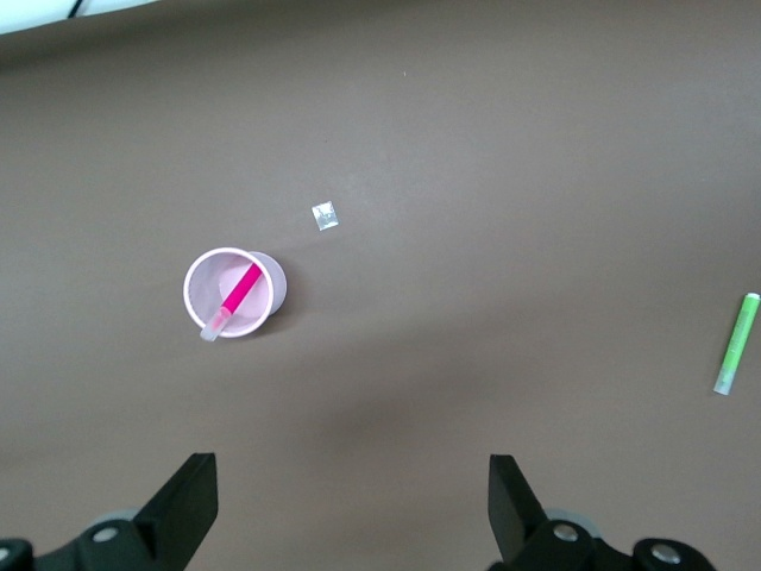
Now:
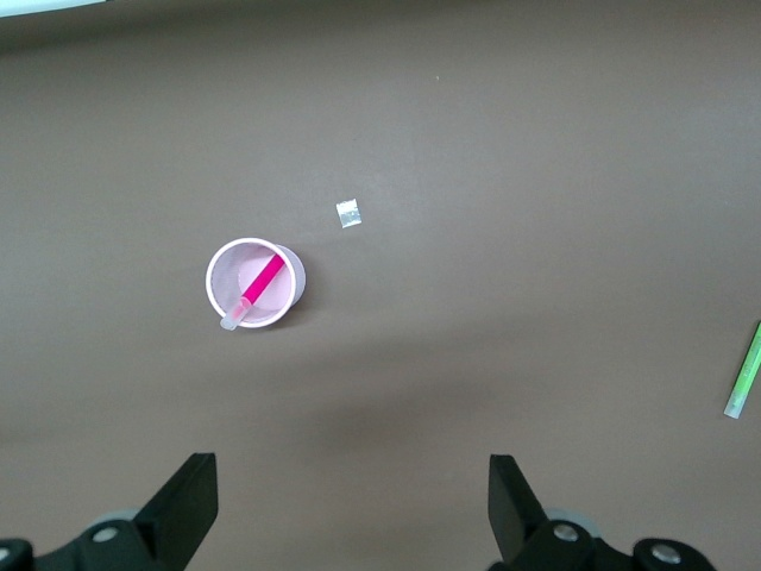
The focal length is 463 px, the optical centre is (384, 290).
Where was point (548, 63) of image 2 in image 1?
[515, 51]
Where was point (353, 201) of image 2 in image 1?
[329, 203]
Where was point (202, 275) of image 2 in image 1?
[181, 288]
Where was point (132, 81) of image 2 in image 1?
[98, 97]
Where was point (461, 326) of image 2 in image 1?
[446, 321]
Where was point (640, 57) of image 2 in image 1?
[607, 39]
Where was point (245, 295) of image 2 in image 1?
[224, 305]
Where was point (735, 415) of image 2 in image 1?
[725, 392]
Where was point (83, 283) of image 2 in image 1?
[64, 303]
